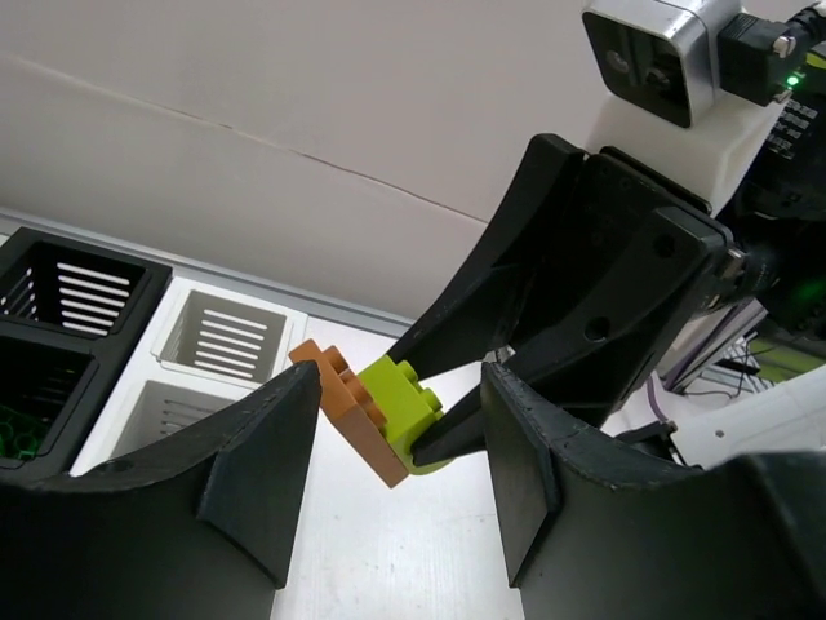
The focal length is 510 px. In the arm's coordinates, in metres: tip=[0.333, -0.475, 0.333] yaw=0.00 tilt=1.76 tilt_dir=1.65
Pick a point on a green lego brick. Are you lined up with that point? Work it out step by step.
Green lego brick: at (411, 407)
Spot straight below the gripper: (371, 421)
Gap right in the picture ≈ 0.015 m
Gap up in the picture ≈ 0.012 m
Picture right, in the arm's axes = (cos(yaw), sin(yaw)) = (cos(0.00), sin(0.00)) = (1.000, 0.000)
Picture up, in the arm's axes = (-sin(yaw), cos(yaw)) = (0.000, 1.000)
Move = gap right · picture right + gap up · picture up = 0.015 · (1.000, 0.000) + 0.012 · (0.000, 1.000) = (0.015, 0.012) m
Goal = tip + move = (0.333, -0.475) + (0.015, 0.012) = (0.348, -0.463) m
Distance to move = √(0.015² + 0.012²) = 0.019 m
Lined up (within 0.02 m)? 0.019 < 0.02, so yes
